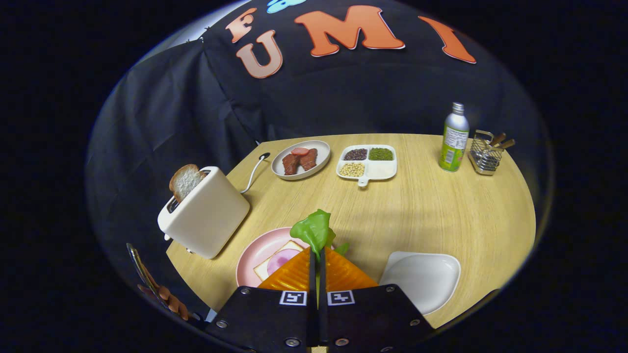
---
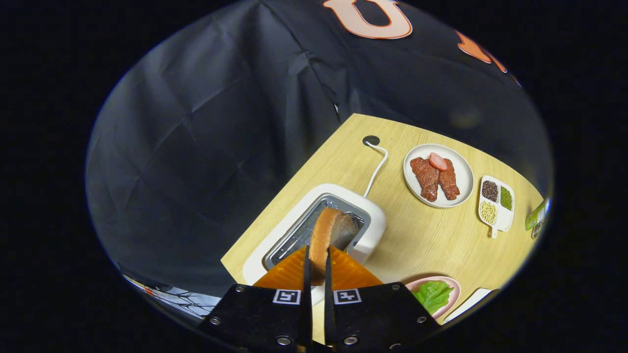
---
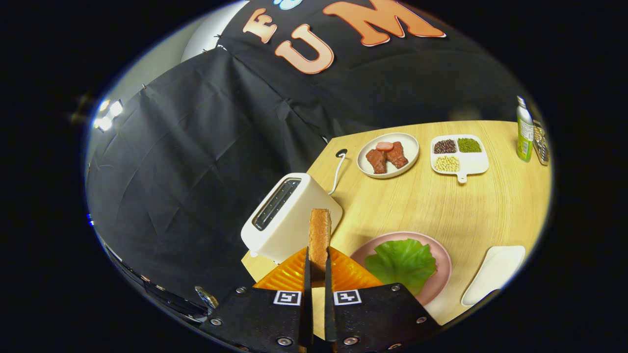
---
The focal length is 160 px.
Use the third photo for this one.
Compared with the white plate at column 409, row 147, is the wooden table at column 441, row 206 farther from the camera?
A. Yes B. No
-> B. No
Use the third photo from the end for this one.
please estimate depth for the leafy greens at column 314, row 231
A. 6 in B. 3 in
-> A. 6 in
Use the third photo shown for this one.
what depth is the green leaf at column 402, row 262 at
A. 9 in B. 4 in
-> A. 9 in
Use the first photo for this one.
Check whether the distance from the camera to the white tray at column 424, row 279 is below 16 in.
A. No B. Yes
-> B. Yes
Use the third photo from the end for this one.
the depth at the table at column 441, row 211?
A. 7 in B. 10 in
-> B. 10 in
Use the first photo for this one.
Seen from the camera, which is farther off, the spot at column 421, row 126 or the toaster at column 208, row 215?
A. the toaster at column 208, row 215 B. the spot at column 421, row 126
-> B. the spot at column 421, row 126
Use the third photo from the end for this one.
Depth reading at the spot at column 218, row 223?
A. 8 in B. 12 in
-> B. 12 in
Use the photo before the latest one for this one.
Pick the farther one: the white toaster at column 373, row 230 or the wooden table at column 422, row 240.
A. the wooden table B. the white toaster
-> A. the wooden table
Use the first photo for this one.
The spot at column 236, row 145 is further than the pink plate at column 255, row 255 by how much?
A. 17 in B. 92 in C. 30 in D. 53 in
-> C. 30 in
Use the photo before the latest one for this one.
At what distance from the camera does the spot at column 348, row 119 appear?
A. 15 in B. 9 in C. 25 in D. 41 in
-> C. 25 in
